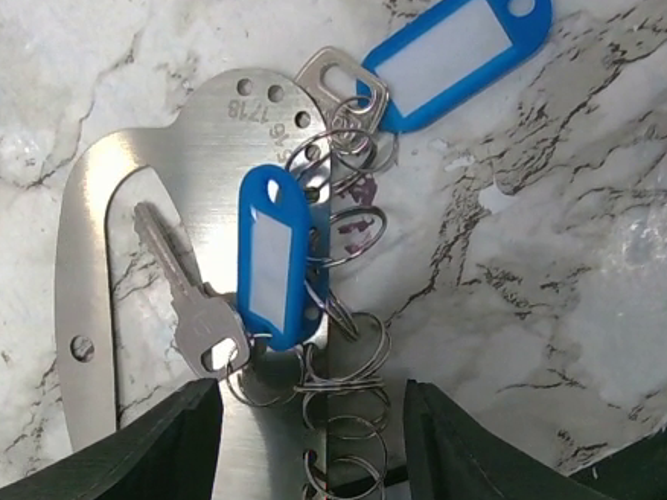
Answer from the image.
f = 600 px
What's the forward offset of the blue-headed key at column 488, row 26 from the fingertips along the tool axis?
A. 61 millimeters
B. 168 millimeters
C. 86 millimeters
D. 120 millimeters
A. 61 millimeters
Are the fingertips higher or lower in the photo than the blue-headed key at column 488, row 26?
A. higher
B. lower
B. lower
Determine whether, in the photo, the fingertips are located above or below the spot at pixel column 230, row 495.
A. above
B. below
A. above
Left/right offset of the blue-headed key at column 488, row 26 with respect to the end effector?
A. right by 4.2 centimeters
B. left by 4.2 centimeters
A. right by 4.2 centimeters
